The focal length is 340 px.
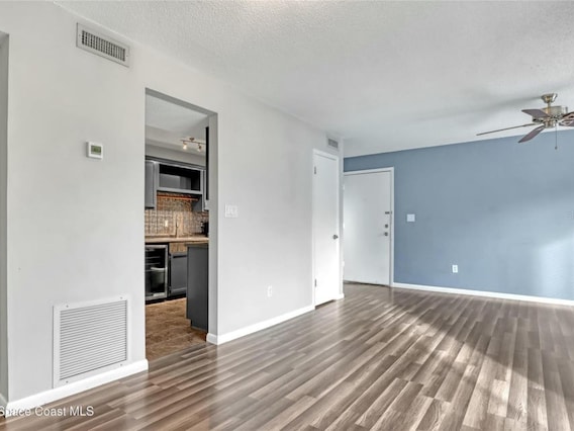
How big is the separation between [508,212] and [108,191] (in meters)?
5.51

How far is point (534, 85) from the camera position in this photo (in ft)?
11.0

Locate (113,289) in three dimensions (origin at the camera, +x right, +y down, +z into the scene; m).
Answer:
(-1.24, 0.53, 2.39)

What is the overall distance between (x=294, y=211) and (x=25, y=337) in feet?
9.54

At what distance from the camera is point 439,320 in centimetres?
404

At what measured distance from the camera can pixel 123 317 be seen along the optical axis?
2428 millimetres

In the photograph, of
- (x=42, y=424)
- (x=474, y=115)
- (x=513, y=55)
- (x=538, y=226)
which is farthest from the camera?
(x=538, y=226)

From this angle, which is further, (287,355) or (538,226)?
(538,226)

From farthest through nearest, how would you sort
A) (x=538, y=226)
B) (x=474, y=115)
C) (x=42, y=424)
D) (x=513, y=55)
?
1. (x=538, y=226)
2. (x=474, y=115)
3. (x=513, y=55)
4. (x=42, y=424)

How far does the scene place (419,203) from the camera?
600 cm

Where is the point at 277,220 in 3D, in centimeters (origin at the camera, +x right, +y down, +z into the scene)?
(-11, 5, 394)

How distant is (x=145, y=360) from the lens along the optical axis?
256 centimetres

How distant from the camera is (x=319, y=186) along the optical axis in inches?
191

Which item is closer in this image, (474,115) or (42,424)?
(42,424)

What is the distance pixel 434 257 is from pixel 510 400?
3.85 metres

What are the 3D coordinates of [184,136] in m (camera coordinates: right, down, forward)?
(-1.46, -1.13, 4.78)

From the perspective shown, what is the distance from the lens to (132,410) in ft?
6.56

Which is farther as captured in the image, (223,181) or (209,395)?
(223,181)

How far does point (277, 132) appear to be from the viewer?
3.98 meters

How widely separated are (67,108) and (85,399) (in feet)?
6.08

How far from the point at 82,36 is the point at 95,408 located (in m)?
2.37

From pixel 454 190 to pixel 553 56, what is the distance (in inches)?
124

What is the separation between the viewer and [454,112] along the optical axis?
4177mm
